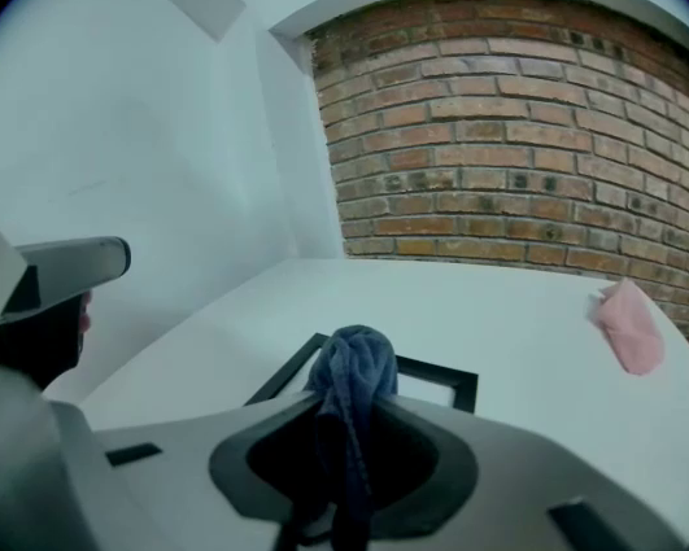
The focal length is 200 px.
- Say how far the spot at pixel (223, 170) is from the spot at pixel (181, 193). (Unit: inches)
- Around 5.3 in, point to point.
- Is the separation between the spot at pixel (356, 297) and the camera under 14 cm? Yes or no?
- no
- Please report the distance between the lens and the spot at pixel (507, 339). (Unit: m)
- The camera is 0.153 m from the spot at pixel (507, 339).
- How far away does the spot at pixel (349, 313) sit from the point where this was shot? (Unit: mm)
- That's 243 mm.
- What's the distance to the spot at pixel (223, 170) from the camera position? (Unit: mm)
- About 446 mm from the camera.
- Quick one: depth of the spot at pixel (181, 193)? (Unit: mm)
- Maybe 361 mm.
